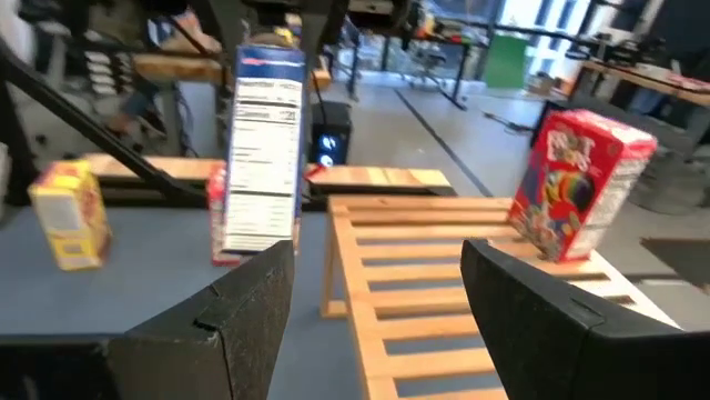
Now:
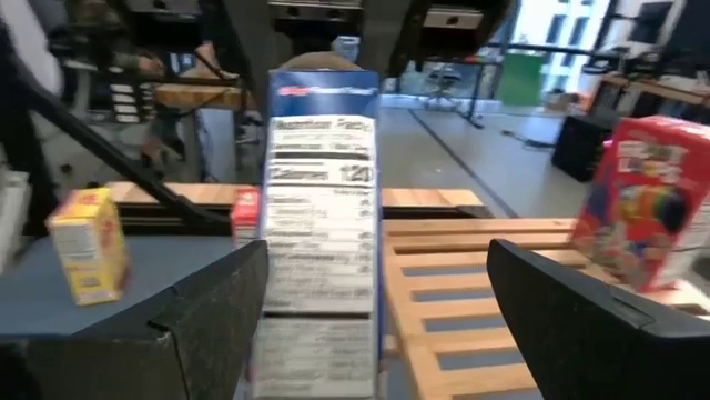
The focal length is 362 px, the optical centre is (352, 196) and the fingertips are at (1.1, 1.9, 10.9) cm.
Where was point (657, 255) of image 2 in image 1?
[570, 231]
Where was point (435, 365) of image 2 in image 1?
[373, 317]
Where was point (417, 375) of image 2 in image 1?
[357, 325]
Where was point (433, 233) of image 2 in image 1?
[389, 209]
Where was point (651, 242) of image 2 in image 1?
[566, 221]
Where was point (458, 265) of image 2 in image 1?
[408, 237]
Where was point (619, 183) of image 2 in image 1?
[547, 169]
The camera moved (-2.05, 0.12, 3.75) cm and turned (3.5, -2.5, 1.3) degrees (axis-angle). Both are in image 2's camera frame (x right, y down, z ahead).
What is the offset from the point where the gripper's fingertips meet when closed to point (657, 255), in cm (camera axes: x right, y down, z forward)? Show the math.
Match in image 1: (570, 231)
Lens distortion: small
Without the rotation = (570, 231) rotated by (-3.5, 2.5, -1.3) degrees = (595, 249)
Disparity in x = 595 − 657 = -62 px
Pixels from centre = 595 − 352 = 243 px
Depth = (focal length × move right − pixels from centre × move ahead) / disparity = (362 × (-2.05) − 243 × 3.75) / (-62) = (-742.1 − 911.25) / (-62) = -1653.35 / (-62) = 26.7 cm
Right of the camera ≈ 22.9 cm
Down from the camera ≈ 4.4 cm
Offset = (right, down, depth) − fingertips = (22.9, 4.4, 26.7) − (1.1, 1.9, 10.9) = (21.8, 2.5, 15.8) cm
Would the fingertips close on that exact spot? no
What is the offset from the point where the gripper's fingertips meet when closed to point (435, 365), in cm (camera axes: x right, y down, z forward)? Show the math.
Match in image 1: (373, 317)
Lens distortion: small
Without the rotation = (373, 317) rotated by (-3.5, 2.5, -1.3) degrees = (393, 342)
Disparity in x = 393 − 435 = -42 px
Pixels from centre = 393 − 352 = 41 px
Depth = (focal length × move right − pixels from centre × move ahead) / disparity = (362 × (-2.05) − 41 × 3.75) / (-42) = (-742.1 − 153.75) / (-42) = -895.85 / (-42) = 21.3 cm
Right of the camera = (x − centre x) × depth / focal length = (435 − 352) × 21.3 / 362 = 4.9 cm
Down from the camera = (y − centre y) × depth / focal length = (365 − 196) × 21.3 / 362 = 9.9 cm
Offset = (right, down, depth) − fingertips = (4.9, 9.9, 21.3) − (1.1, 1.9, 10.9) = (3.8, 8.0, 10.4) cm
Would the fingertips close on that exact spot? no
